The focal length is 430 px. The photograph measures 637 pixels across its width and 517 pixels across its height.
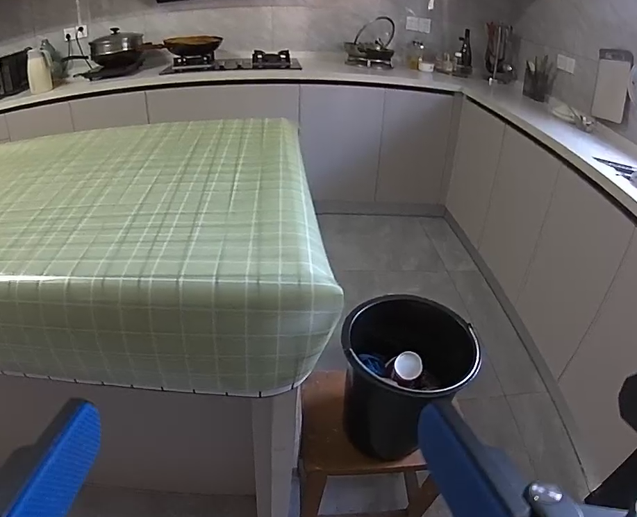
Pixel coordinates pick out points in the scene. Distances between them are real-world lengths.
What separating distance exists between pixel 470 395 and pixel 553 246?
0.616 m

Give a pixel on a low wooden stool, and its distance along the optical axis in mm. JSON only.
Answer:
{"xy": [325, 439], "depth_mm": 773}

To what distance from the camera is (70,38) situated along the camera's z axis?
2.058 metres

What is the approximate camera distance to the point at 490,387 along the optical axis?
142.3cm

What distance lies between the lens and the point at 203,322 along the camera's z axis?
456 mm

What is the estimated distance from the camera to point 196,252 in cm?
49.9

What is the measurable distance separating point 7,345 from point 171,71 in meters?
1.837

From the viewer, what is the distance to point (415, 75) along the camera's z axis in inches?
82.57

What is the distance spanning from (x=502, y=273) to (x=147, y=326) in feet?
5.512

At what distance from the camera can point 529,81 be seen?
2.047 m

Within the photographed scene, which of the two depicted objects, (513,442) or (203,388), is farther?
(513,442)

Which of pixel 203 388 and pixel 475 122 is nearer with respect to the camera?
pixel 203 388

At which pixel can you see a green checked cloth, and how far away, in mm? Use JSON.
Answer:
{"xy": [73, 245], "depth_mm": 497}

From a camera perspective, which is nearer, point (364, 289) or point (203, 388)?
point (203, 388)

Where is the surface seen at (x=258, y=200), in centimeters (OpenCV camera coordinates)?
(-8.8, -8.6, 62.0)

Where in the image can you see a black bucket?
(408, 377)

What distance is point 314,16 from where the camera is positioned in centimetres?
222.3

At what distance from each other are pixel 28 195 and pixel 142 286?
39.6 cm

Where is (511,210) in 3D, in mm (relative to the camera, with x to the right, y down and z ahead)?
(833, -212, 1682)

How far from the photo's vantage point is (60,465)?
81 millimetres
